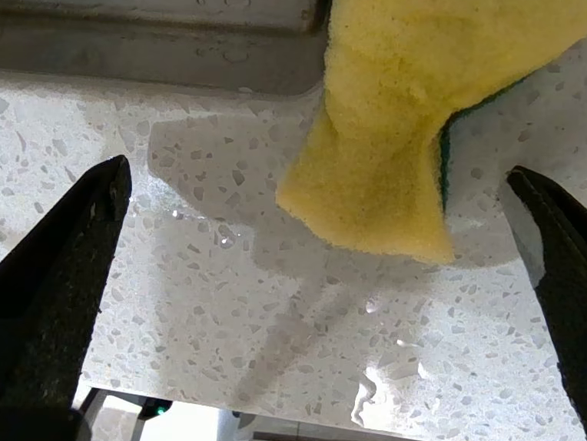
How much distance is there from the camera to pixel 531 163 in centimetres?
12.7

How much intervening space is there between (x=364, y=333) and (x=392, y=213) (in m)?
0.050

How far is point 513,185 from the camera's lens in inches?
4.68

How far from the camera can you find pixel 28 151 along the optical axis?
0.458ft

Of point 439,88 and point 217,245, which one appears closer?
point 439,88

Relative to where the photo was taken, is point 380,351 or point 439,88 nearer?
point 439,88

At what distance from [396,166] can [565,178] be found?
49mm

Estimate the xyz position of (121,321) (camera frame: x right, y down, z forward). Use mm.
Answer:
(-55, 32, 158)

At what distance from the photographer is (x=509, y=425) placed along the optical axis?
15.7 cm

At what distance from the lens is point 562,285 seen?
0.098 m

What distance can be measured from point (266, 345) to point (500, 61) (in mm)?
103

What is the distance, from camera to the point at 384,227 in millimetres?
116

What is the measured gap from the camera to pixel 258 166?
13.5 centimetres

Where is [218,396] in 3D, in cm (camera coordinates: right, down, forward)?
(-2.5, 5.8, 16.5)

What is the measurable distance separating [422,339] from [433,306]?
11 mm

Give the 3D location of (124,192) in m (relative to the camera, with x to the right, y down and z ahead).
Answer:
(-0.042, -0.007, 0.120)

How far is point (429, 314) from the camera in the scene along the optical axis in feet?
0.477

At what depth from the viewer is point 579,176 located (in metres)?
0.127

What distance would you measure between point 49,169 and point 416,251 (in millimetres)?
105

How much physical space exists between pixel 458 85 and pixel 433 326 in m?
0.074

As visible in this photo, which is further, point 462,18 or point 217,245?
point 217,245
